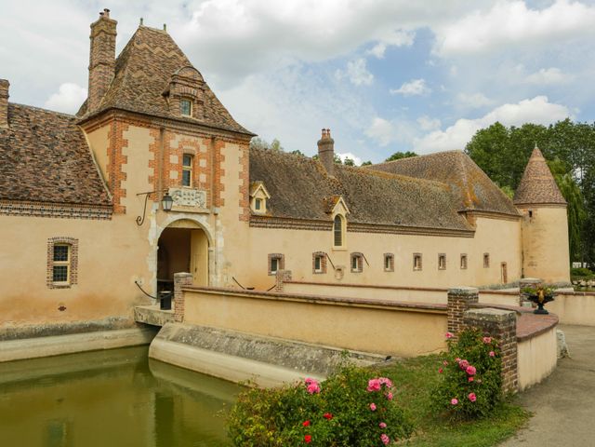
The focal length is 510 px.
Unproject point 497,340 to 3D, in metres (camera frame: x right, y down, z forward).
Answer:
(2.92, 1.70, 7.46)

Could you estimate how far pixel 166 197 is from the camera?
1900 centimetres

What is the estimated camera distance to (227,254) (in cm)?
2150

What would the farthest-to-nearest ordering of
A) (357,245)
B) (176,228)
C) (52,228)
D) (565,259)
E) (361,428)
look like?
(565,259)
(357,245)
(176,228)
(52,228)
(361,428)

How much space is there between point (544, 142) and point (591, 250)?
43.7 ft

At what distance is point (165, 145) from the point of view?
19.9 metres

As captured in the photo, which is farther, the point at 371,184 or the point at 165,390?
the point at 371,184

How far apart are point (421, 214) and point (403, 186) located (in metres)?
2.70

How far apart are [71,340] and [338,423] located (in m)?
14.2

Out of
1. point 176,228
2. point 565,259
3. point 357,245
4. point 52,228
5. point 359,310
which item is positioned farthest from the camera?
point 565,259

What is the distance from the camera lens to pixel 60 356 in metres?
16.6

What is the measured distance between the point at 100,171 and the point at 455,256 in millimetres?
23219

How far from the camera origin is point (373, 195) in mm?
30844

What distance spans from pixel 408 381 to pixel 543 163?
117ft

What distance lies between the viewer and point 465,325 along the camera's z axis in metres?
8.14

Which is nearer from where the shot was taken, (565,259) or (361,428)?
(361,428)

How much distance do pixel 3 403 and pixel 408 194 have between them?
2651 cm

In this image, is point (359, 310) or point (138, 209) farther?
point (138, 209)

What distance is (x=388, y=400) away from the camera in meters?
5.68

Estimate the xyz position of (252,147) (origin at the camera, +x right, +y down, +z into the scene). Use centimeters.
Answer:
(-241, -405, 2736)

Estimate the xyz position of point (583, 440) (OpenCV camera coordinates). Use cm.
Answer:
(343, 261, 614)

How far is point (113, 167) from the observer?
1861 cm

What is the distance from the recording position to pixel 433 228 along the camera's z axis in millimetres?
31766
